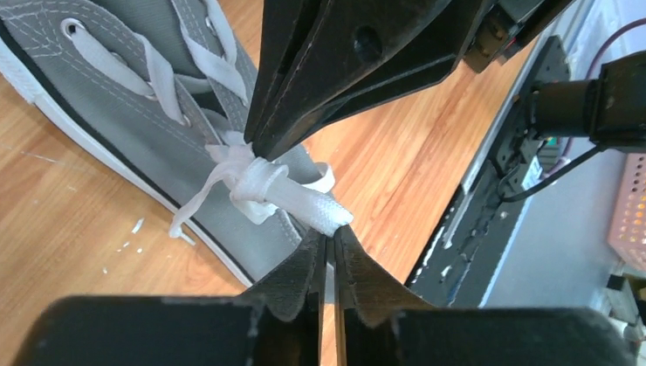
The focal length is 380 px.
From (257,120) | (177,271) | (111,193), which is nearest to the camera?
(257,120)

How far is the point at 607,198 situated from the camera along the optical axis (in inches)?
25.16

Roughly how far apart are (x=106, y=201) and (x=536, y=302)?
0.53m

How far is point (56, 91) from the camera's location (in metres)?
0.15

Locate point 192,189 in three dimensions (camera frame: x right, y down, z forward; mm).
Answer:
(-63, 3, 184)

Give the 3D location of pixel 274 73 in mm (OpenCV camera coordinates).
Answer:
(-14, -32, 110)

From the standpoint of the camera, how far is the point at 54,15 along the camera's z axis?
0.14 m

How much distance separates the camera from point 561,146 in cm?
48.7

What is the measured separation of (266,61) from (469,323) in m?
0.10

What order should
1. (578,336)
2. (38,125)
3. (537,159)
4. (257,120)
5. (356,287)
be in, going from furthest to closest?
(537,159) → (38,125) → (257,120) → (356,287) → (578,336)

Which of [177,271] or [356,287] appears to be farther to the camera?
[177,271]

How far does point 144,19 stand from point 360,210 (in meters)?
0.20

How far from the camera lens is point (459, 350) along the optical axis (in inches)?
1.24

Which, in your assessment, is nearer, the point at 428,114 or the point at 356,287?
the point at 356,287

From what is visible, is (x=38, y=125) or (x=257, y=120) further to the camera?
(x=38, y=125)

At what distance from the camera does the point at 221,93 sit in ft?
0.53

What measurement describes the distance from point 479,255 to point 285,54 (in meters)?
0.37

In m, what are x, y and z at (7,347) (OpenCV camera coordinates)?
(-0.143, 0.074, 0.173)

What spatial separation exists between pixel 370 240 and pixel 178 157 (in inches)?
6.87

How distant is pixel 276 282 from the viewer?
0.09 metres

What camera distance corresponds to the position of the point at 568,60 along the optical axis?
0.48 m

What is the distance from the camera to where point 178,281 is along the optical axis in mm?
216

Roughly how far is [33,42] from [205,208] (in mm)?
94
